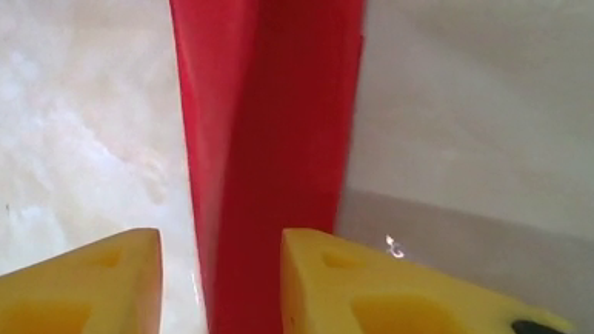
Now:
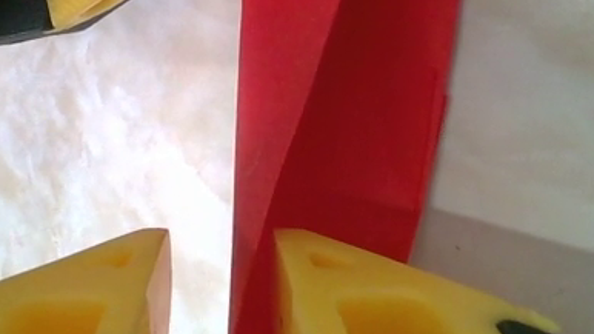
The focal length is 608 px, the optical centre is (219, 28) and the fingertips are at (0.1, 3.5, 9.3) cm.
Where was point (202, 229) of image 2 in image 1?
[102, 191]
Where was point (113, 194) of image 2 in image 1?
[8, 158]
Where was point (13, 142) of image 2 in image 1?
out of view
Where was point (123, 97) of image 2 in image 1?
[21, 62]
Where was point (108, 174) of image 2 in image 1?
[3, 139]
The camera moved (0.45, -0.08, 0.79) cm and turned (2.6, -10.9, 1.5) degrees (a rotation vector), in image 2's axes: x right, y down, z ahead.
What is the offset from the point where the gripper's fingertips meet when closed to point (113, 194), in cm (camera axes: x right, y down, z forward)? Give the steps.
Match in image 1: (8, 158)
Lens distortion: small
Corrected for the turn = (8, 158) rotated by (-2.6, 10.9, -1.5) degrees = (133, 184)
Shift in x = 133 - 113 = 20 px
Pixels from centre = 133 - 219 = -86 px
Depth = (focal length * move right - pixels from centre * move ahead) / shift = (608 * 0.45 - (-86) * 0.79) / 20 = (273.6 - (-67.94)) / 20 = 341.54 / 20 = 17.1 cm
Right of the camera = (x - centre x) * depth / focal length = (113 - 219) * 17.1 / 608 = -3.0 cm
Down from the camera = (y - centre y) * depth / focal length = (194 - 28) * 17.1 / 608 = 4.7 cm
From the fingertips = (right, down, depth) - fingertips = (-3.0, 4.7, 17.1) - (0.1, 3.5, 9.3) = (-3.1, 1.2, 7.8) cm
Is that point where the fingertips would close? no
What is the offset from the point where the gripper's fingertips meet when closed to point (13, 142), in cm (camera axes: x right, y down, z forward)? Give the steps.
Match in image 1: out of view, so can't triangulate
Estimated depth ≈ 22.1 cm
Right of the camera = (x - centre x) * depth / focal length = (13 - 219) * 22.1 / 608 = -7.5 cm
Down from the camera = (y - centre y) * depth / focal length = (142 - 28) * 22.1 / 608 = 4.1 cm
From the fingertips = (right, down, depth) - fingertips = (-7.5, 4.1, 22.1) - (0.1, 3.5, 9.3) = (-7.6, 0.6, 12.8) cm
Is that point where the fingertips would close? no
